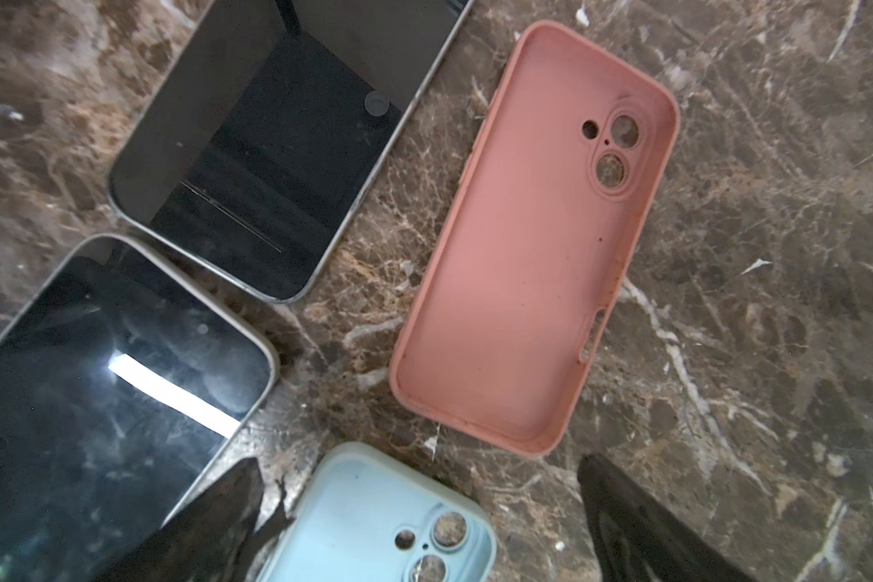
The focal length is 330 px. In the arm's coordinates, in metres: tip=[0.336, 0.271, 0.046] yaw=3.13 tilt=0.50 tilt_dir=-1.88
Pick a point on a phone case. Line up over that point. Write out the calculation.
Phone case: at (368, 512)
Where the gripper would land: (404, 425)
Gap right in the picture ≈ -0.014 m
Gap up in the picture ≈ -0.030 m
Picture right, in the arm's axes = (cos(yaw), sin(yaw)) = (cos(3.13), sin(3.13)) = (-1.000, 0.012)
Picture up, in the arm's axes = (-sin(yaw), cos(yaw)) = (-0.012, -1.000)
Move = gap right × picture right + gap up × picture up = -0.014 × (-1.000, 0.012) + (-0.030) × (-0.012, -1.000) = (0.014, 0.030) m
Goal = tip + move = (0.336, 0.271) + (0.014, 0.030) = (0.350, 0.301) m
Length of the move = √(0.014² + 0.030²) = 0.033 m
Lined up before the move (within 0.02 m)? 0.033 ≥ 0.02, so no
